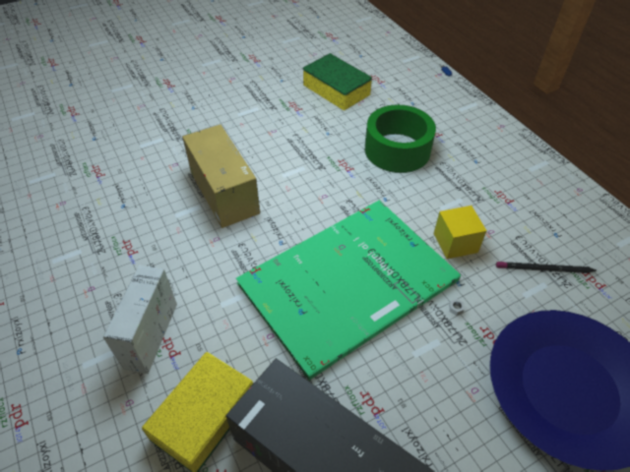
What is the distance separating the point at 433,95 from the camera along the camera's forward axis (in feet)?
2.96

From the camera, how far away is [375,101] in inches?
35.11

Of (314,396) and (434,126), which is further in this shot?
(434,126)

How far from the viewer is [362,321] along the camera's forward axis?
607mm

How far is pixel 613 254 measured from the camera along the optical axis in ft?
2.25

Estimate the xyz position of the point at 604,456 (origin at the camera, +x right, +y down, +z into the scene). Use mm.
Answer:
(280, 213, 509)

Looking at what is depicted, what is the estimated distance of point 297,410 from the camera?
1.589 feet

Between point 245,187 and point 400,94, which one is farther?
point 400,94

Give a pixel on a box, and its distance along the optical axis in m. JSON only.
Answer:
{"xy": [141, 320], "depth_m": 0.538}

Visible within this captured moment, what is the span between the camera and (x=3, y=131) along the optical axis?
0.84 meters

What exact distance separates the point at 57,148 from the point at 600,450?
814 millimetres

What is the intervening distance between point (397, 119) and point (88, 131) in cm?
48.9

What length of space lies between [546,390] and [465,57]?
1827 millimetres

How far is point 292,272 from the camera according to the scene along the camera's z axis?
25.61 inches

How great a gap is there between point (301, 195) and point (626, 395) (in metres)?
0.46

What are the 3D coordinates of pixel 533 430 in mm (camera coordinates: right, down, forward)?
(217, 193, 525)

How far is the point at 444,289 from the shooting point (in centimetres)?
64.7
